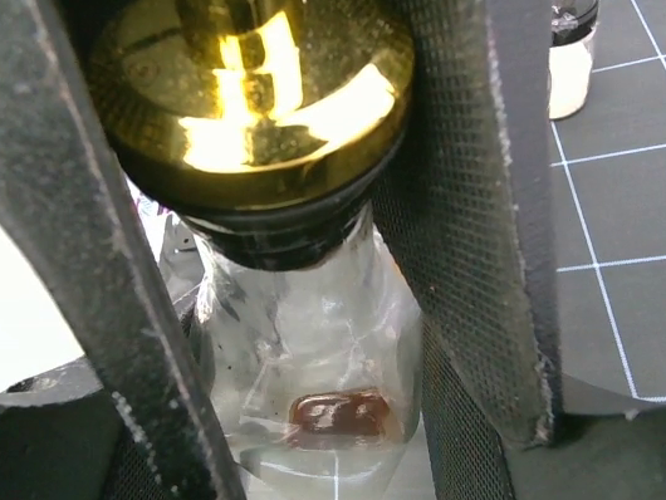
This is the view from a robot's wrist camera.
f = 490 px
Which of the surface at (625, 150) and the surface at (290, 166) is at the greater distance from the camera? Answer: The more distant is the surface at (625, 150).
Which is the more faraway one, the surface at (562, 194) or the surface at (498, 474)? Answer: the surface at (562, 194)
Q: distance between the surface at (646, 219) and the surface at (498, 474)? Answer: I get 395 mm.
What's the distance from my viewpoint to the surface at (592, 376)? Answer: 355 mm, roughly.
